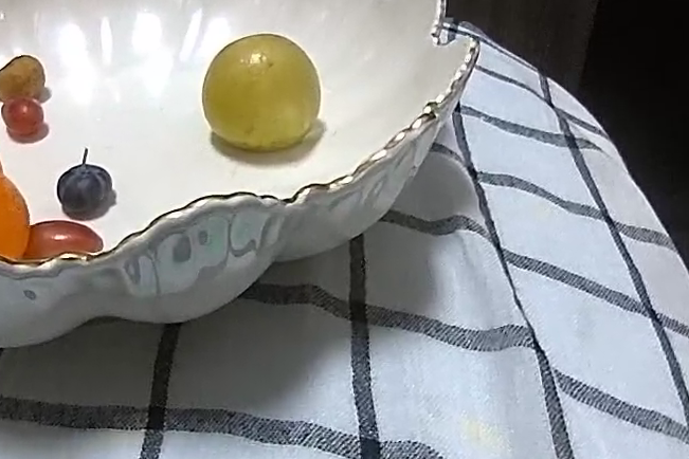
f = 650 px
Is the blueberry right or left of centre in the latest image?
left

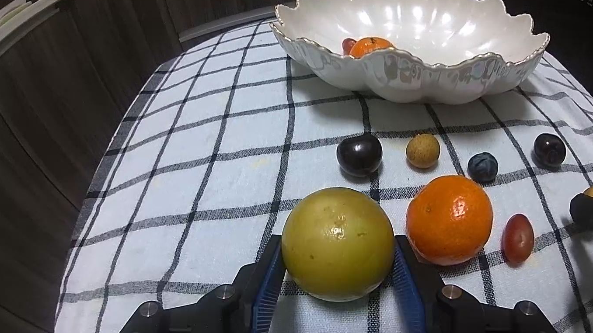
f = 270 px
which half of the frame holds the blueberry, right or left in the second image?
right

